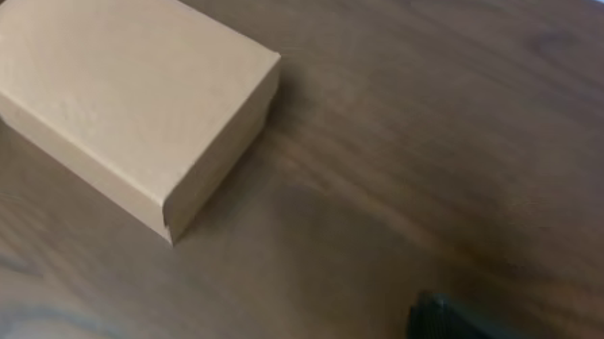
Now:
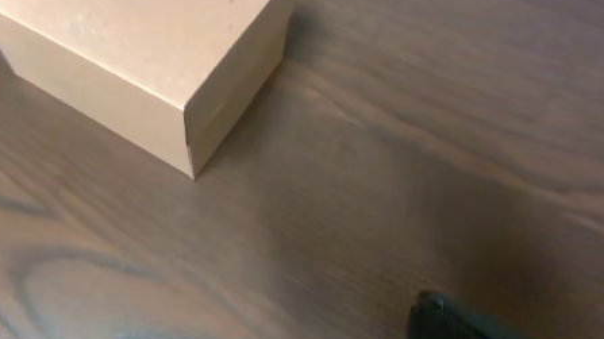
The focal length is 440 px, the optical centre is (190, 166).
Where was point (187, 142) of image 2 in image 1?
[165, 224]
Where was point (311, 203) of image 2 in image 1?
[282, 275]
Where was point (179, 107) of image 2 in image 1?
[158, 201]
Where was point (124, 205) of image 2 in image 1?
[105, 267]
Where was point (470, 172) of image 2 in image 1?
[433, 253]
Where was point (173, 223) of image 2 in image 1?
[150, 288]
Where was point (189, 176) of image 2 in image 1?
[168, 242]
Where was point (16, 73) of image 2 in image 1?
[6, 122]
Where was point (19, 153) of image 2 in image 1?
[6, 206]
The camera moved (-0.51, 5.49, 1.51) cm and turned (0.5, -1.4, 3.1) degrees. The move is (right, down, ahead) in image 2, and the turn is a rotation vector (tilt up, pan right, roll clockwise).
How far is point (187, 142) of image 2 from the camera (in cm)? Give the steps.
Same point in image 1: (165, 224)
Lens distortion: small
Corrected for the turn = (165, 224) rotated by (-0.5, 1.4, -3.1) degrees = (179, 229)
Shift in y = 229 - 142 = 87 px
Pixels from centre = 229 - 166 = 63 px
Depth = (focal length * move down - pixels from centre * move ahead) / shift = (440 * 5.49 - 63 * 1.51) / 87 = (2415.6 - 95.13) / 87 = 2320.47 / 87 = 26.7 cm
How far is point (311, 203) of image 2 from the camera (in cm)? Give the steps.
Same point in image 1: (282, 275)
Lens distortion: small
Corrected for the turn = (282, 275) rotated by (-0.5, 1.4, -3.1) degrees = (299, 274)
Shift in y = 274 - 203 = 71 px
Pixels from centre = 274 - 166 = 108 px
Depth = (focal length * move down - pixels from centre * move ahead) / shift = (440 * 5.49 - 108 * 1.51) / 71 = (2415.6 - 163.08) / 71 = 2252.52 / 71 = 31.7 cm
